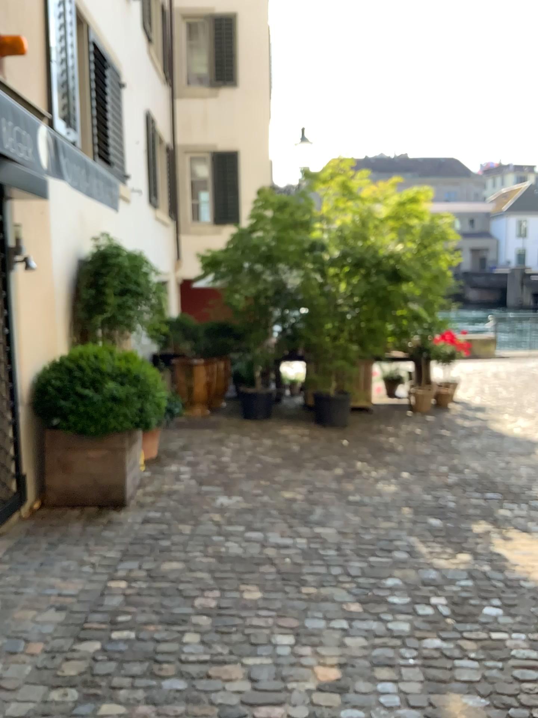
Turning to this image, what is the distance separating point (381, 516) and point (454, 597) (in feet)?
3.91

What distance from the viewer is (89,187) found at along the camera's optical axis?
3.15 m

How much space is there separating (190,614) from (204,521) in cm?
123

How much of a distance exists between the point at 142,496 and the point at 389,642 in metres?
2.43

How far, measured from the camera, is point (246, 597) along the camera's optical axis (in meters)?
2.97

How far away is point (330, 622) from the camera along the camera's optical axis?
2.76m

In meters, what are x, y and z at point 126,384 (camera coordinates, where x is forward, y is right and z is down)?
(4.32, -1.03, 0.19)

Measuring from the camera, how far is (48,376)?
13.9 ft

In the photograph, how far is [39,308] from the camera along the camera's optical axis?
429cm

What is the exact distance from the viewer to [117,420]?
13.9ft

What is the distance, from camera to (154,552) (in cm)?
348

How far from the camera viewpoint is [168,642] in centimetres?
255

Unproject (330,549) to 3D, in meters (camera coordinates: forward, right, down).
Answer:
(3.61, 0.36, 1.15)

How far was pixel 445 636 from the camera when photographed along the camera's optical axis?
2.67 metres

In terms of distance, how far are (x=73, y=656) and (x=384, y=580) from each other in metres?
1.60

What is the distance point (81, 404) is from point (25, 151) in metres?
2.25

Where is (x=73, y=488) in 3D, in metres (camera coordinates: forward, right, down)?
(4.30, -1.40, 0.93)

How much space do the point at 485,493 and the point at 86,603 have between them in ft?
10.6
